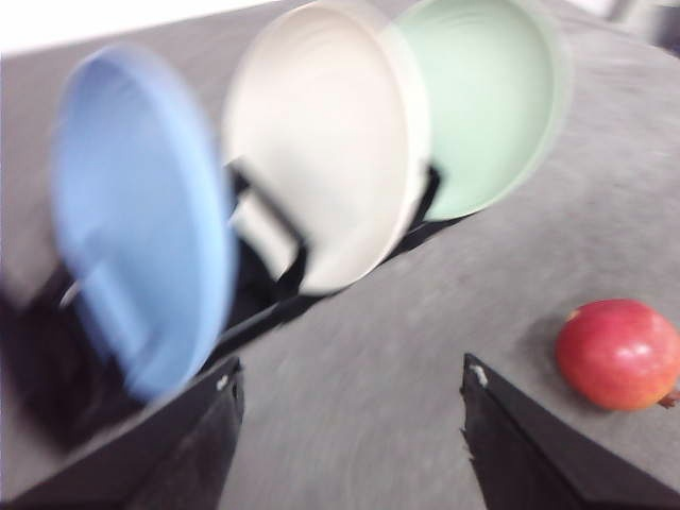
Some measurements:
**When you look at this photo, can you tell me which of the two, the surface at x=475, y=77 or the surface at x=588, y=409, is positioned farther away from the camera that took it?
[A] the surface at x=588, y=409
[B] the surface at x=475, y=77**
[B]

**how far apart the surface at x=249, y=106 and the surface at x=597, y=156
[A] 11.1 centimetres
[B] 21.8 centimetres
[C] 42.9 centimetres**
[C]

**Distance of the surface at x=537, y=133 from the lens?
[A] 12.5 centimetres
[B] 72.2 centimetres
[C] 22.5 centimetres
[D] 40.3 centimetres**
[D]

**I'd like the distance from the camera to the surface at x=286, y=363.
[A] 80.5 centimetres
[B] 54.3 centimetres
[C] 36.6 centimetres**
[C]

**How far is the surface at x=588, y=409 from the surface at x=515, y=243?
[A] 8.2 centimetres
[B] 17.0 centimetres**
[B]

